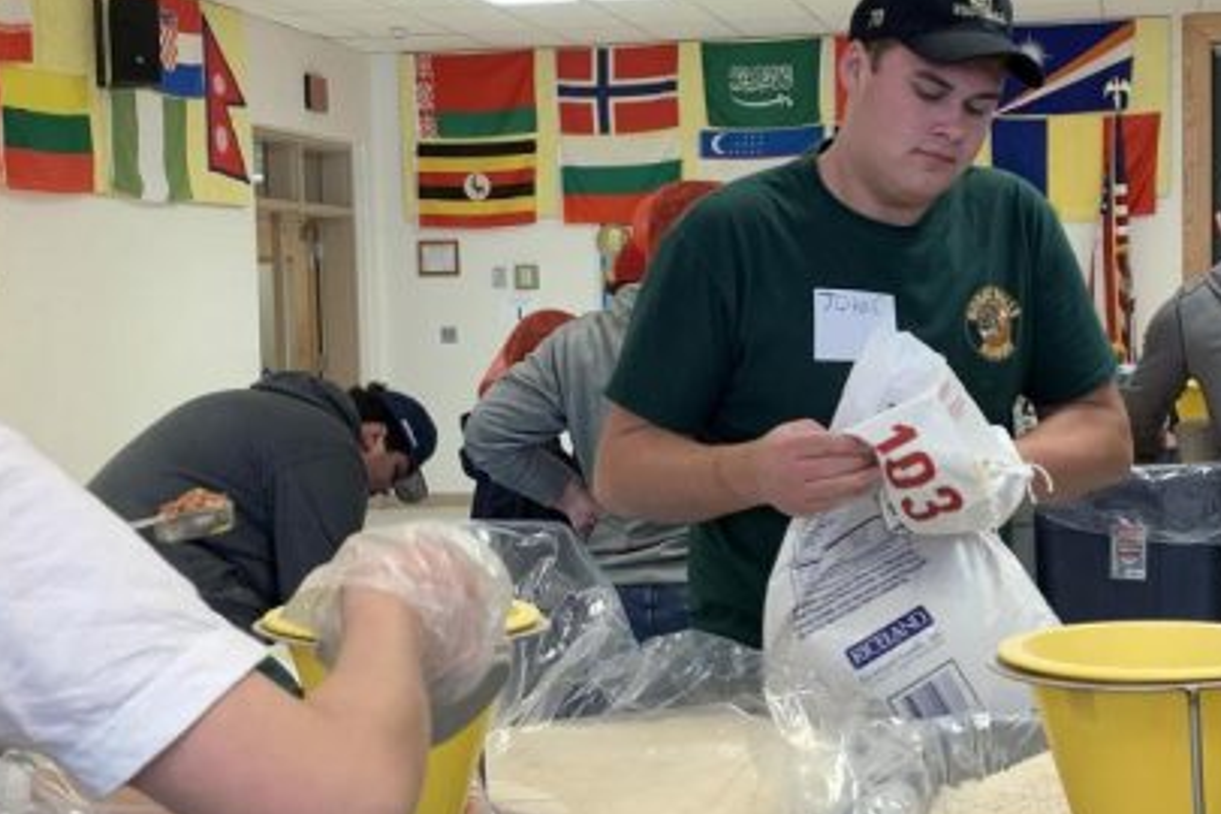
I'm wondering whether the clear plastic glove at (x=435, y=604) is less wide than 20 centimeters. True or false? True
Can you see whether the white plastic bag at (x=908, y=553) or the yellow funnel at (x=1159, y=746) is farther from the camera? white plastic bag
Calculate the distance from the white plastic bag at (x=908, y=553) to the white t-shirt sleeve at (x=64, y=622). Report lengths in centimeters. 119.2
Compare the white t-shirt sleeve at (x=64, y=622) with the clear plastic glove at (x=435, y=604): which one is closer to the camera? white t-shirt sleeve
